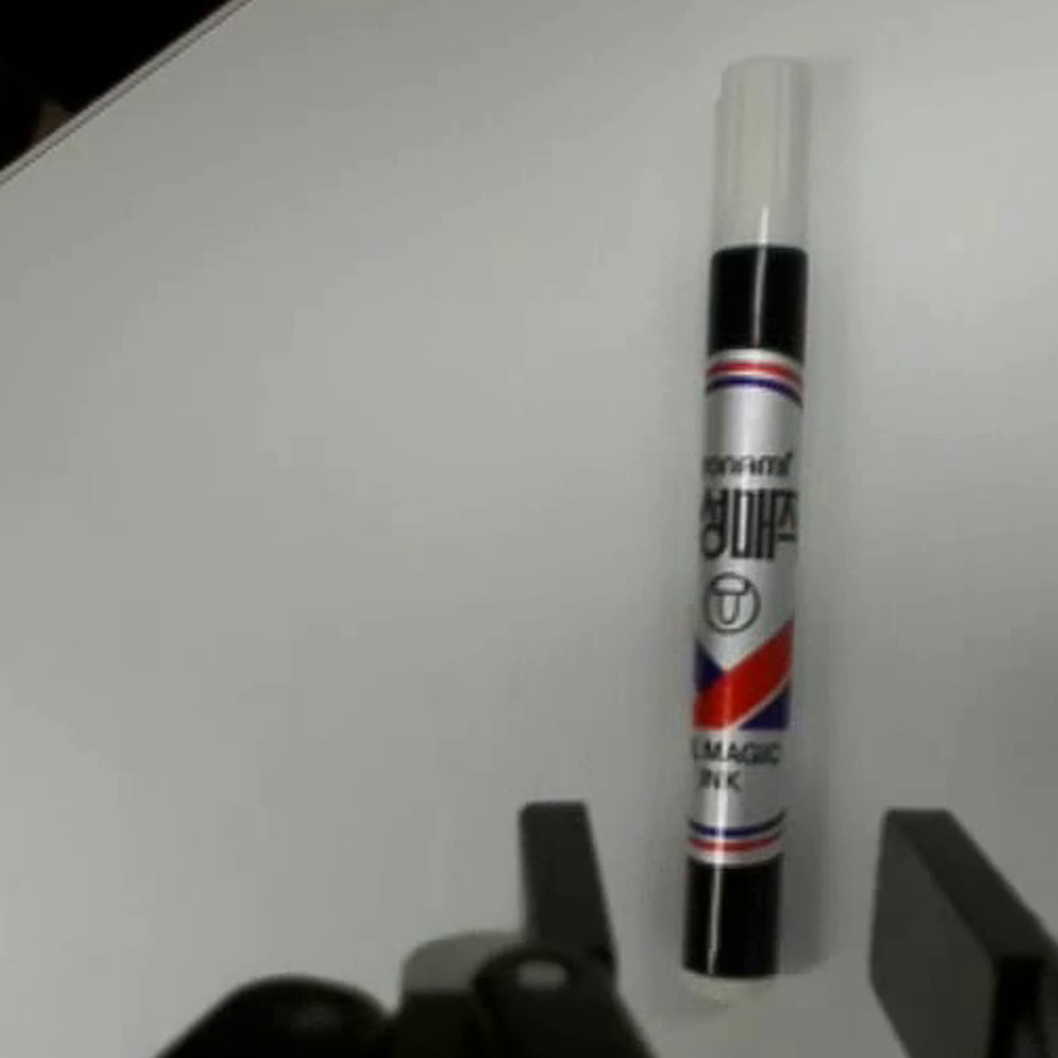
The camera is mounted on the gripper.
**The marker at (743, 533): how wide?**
0.6 in

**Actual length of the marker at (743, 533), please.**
5.7 in

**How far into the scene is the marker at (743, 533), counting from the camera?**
9.7 in

